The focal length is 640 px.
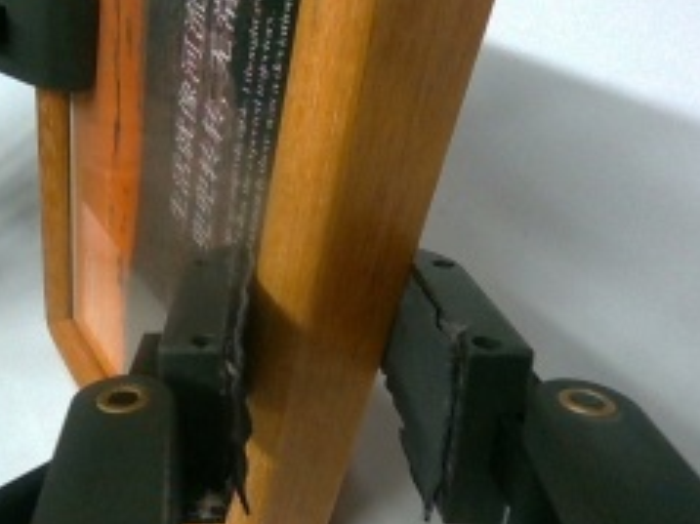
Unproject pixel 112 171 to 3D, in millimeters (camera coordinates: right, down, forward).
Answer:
(-53, -20, 136)

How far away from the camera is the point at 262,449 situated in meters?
0.094

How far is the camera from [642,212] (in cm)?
17.6

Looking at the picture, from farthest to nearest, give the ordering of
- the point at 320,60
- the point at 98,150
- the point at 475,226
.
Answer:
1. the point at 475,226
2. the point at 98,150
3. the point at 320,60

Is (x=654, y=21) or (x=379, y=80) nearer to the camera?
(x=379, y=80)

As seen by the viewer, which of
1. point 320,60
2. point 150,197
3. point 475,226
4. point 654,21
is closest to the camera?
point 320,60

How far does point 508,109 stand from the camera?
0.209 meters

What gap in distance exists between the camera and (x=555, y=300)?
17.0 centimetres

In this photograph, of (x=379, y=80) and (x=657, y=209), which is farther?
(x=657, y=209)

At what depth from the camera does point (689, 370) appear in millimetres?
151

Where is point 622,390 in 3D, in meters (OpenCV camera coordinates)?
(0.060, 0.029, 0.153)

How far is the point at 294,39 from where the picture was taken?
0.244 ft

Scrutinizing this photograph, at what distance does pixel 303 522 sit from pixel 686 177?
0.437 feet

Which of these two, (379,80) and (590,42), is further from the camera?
(590,42)

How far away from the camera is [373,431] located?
0.166m

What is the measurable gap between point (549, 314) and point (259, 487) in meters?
0.098

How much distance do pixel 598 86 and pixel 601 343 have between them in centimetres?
8.5

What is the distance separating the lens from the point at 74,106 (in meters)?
0.153

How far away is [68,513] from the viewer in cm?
5.1

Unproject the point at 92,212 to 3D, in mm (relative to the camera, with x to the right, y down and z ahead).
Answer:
(-67, -13, 157)

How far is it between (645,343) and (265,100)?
116 millimetres

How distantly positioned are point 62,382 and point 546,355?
15.2cm

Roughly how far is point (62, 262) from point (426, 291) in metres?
0.132
